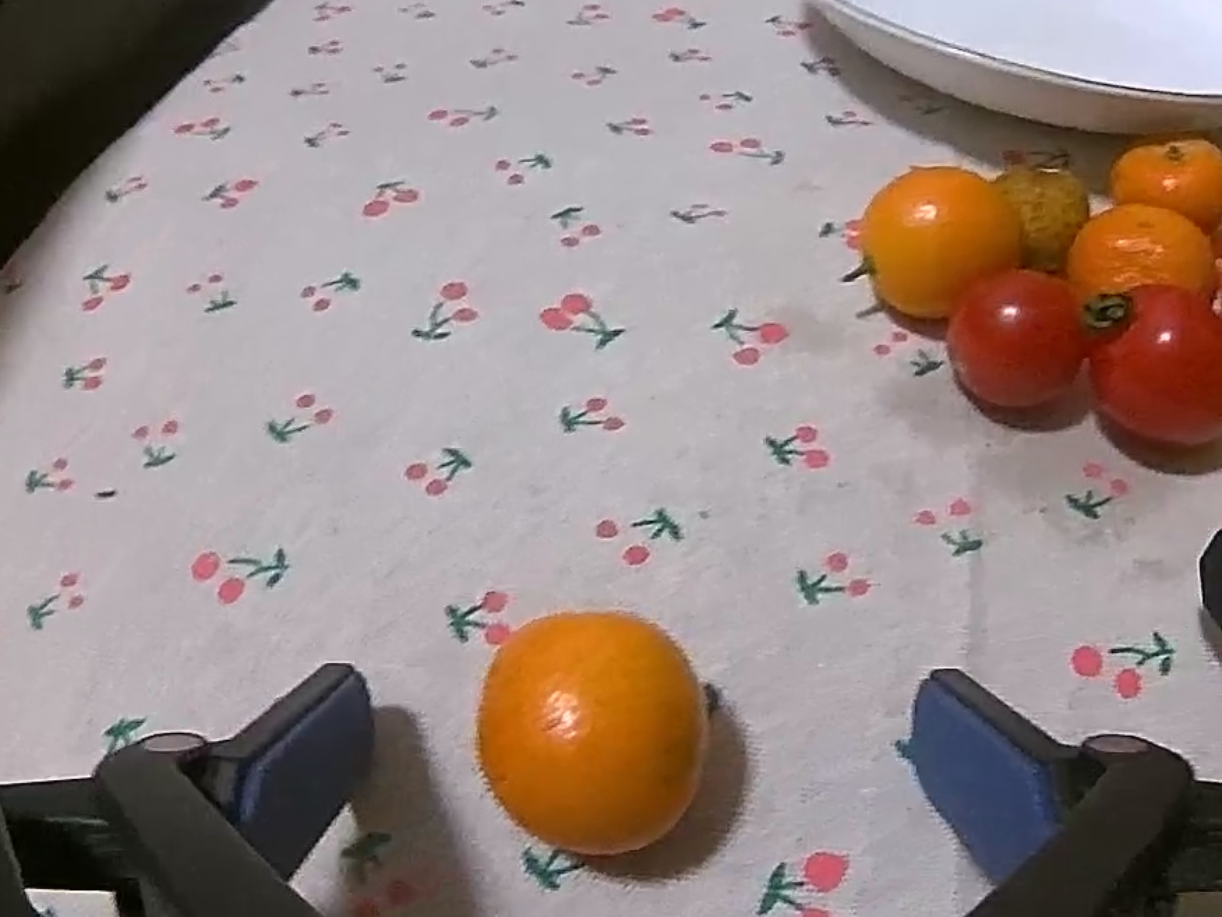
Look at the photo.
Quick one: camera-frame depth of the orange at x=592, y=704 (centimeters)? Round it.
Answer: The depth is 13 cm.
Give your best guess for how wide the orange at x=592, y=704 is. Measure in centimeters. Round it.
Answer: I'd estimate 3 cm.
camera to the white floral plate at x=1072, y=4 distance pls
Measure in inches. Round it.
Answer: Estimated at 13 in.
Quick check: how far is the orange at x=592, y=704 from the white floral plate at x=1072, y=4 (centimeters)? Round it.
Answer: The distance is about 31 cm.
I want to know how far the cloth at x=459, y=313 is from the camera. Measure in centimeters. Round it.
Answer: Roughly 23 cm from the viewpoint.
